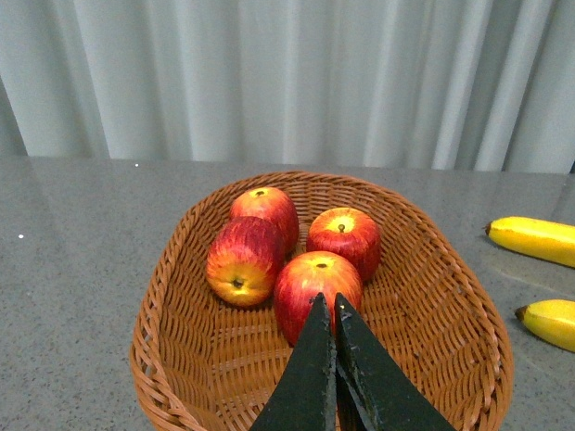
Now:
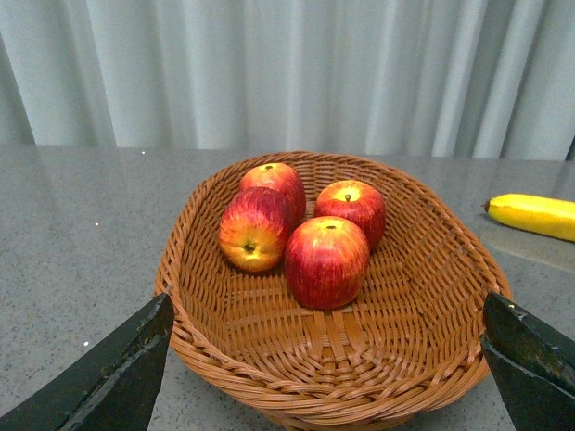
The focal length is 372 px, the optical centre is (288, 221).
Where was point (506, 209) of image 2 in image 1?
[508, 232]
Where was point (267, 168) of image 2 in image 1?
[258, 193]
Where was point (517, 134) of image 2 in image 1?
[520, 145]
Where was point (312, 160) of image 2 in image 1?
[306, 181]
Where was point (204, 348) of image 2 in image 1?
[180, 416]
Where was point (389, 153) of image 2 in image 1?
[388, 165]
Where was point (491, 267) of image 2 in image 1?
[490, 313]
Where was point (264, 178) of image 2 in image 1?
[255, 205]
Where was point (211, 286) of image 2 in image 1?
[197, 325]
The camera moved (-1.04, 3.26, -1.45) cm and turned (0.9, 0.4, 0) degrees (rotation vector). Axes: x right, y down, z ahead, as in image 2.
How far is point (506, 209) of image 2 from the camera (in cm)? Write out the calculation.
In image 1: (508, 232)
Lens distortion: small
Corrected for the turn = (508, 232) rotated by (-0.9, -0.4, 0) degrees = (505, 238)
Disparity in y = 238 − 209 = 29 px
Pixels from centre = 238 − 221 = 17 px
Depth = (focal length × move down − pixels from centre × move ahead) / disparity = (372 × 3.26 − 17 × (-1.45)) / 29 = (1212.72 − (-24.65)) / 29 = 1237.37 / 29 = 42.7 cm
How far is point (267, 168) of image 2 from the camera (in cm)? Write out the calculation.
In image 1: (258, 193)
Lens distortion: small
Corrected for the turn = (258, 193) rotated by (-0.9, -0.4, 0) degrees = (255, 199)
Disparity in y = 199 − 168 = 31 px
Pixels from centre = 199 − 221 = -22 px
Depth = (focal length × move down − pixels from centre × move ahead) / disparity = (372 × 3.26 − (-22) × (-1.45)) / 31 = (1212.72 − 31.9) / 31 = 1180.82 / 31 = 38.1 cm
